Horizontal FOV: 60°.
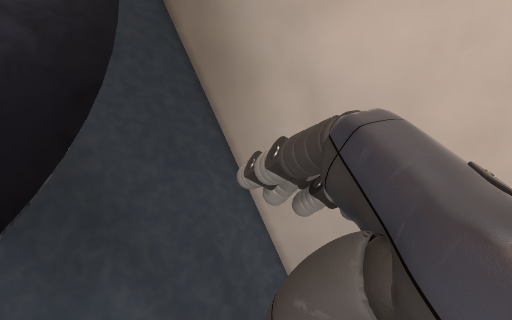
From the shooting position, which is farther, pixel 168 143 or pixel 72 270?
pixel 168 143

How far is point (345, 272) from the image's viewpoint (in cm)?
9.6

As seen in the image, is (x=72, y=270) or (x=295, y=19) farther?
(x=295, y=19)

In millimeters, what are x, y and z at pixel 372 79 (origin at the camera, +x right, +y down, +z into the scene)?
(327, -226, 1244)

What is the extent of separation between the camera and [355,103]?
129.6cm

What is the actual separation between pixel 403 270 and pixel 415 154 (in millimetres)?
33

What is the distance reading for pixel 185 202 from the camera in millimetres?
1512

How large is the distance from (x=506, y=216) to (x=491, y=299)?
1.8 cm

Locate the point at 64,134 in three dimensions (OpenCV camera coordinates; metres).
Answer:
(-0.225, -0.030, 0.521)

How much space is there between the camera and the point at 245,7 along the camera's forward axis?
5.102 feet

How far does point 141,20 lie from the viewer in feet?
5.833

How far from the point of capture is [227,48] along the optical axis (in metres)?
1.658

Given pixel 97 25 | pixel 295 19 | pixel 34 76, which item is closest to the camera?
pixel 34 76

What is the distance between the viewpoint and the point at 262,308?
149.9cm

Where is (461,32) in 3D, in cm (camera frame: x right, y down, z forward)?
(48.9, -30.3, 105.3)

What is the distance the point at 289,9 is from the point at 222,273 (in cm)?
88.7

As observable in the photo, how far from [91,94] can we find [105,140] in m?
0.919

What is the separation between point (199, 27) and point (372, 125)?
1730 millimetres

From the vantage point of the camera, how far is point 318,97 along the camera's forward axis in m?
1.390

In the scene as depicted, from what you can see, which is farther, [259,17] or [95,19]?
[259,17]

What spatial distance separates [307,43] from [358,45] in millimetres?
187

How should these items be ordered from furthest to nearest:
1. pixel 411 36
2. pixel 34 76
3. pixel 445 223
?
pixel 411 36 > pixel 34 76 > pixel 445 223

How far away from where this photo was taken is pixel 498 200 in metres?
0.087
